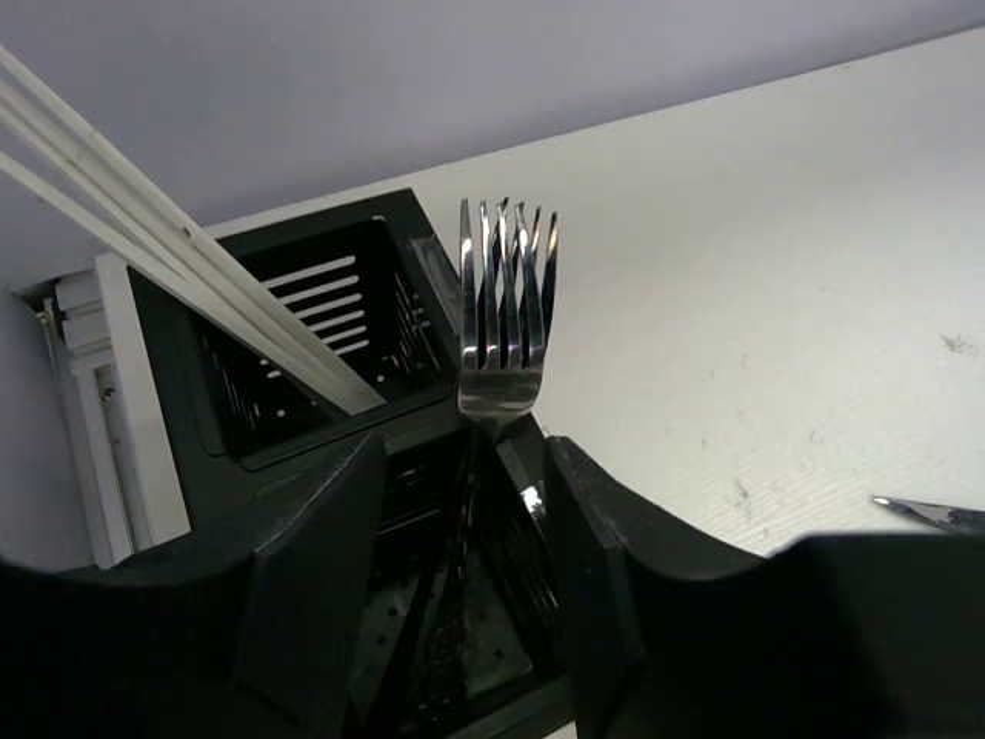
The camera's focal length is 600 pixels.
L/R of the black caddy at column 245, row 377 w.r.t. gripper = Left
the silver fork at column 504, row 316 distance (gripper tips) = 4 cm
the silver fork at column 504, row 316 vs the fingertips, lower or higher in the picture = Higher
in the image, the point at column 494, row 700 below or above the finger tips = Below
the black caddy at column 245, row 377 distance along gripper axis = 7 cm
